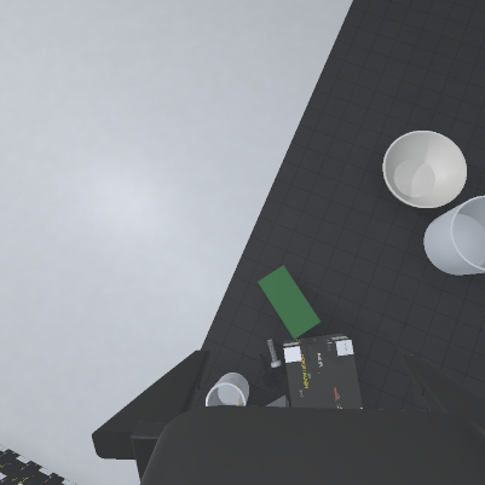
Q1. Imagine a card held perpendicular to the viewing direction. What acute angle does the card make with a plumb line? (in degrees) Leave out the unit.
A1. 77

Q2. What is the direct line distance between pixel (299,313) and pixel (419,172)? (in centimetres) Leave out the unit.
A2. 32.1

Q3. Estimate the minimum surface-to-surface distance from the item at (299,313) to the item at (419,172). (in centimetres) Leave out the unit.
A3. 20.2

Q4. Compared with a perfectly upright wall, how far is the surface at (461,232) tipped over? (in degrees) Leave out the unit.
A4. 90

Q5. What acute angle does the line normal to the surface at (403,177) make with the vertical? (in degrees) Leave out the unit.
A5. 0

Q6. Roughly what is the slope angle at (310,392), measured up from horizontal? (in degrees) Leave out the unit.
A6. 0

